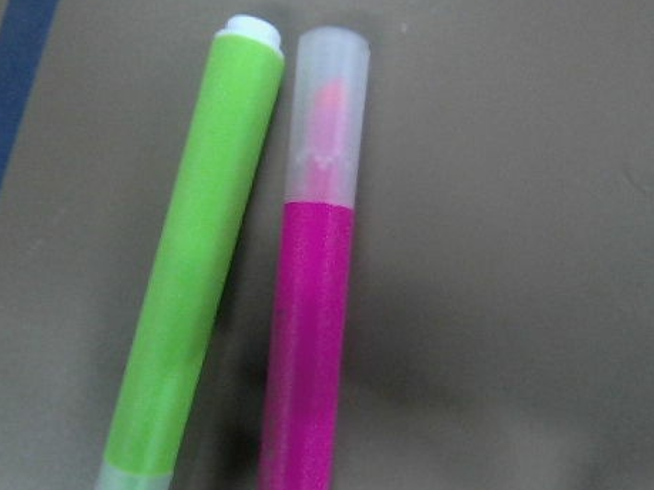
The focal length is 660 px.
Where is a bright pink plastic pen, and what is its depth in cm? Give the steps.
Location: (332, 61)
Edges: (271, 335), (340, 342)
Apparent size = sqrt((340 - 271)^2 + (342 - 335)^2) = 69 px
Actual size ≈ 1.5 cm
Distance from the camera = focal length * actual size / apparent size = 660 * 1.5 / 69 = 14.3 cm
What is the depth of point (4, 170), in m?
0.147
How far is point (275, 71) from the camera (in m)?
0.140
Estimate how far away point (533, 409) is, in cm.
15.8
